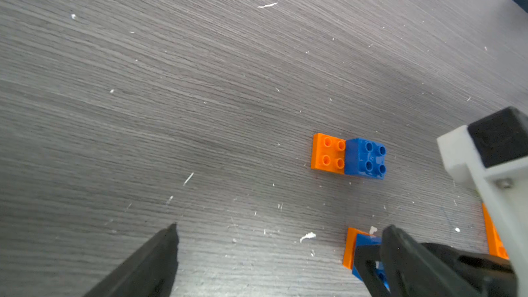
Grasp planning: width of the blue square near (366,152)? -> 36 mm
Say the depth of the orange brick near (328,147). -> 215 mm
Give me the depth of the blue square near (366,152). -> 205 mm
